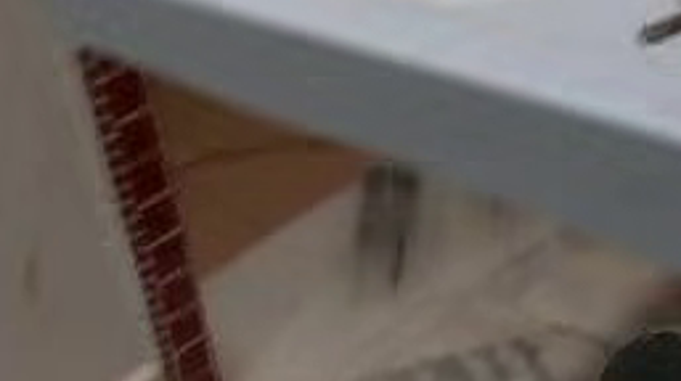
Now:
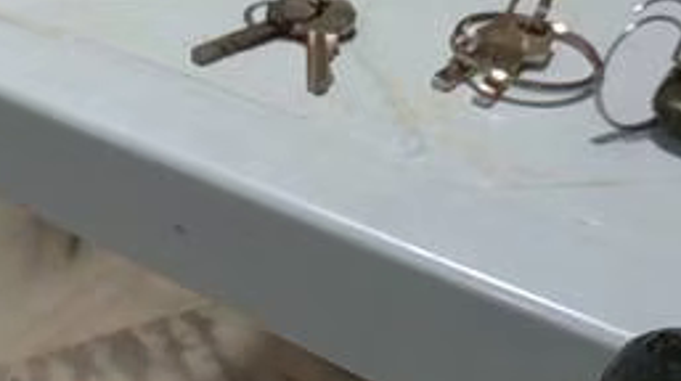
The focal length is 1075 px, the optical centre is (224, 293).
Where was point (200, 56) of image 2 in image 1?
[648, 35]
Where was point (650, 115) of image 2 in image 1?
out of view
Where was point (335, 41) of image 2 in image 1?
out of view
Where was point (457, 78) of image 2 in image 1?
out of view
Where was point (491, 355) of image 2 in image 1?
out of view
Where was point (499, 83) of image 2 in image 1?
out of view
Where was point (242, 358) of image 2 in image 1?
out of view
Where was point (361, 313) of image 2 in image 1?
out of view
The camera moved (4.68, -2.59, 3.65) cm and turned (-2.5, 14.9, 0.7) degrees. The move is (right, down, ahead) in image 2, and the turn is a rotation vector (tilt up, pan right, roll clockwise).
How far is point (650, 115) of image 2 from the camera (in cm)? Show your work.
Match in image 1: out of view, so can't triangulate
Estimated depth ≈ 27.6 cm
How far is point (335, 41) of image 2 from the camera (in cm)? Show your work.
Match in image 1: out of view, so can't triangulate
Estimated depth ≈ 30.2 cm
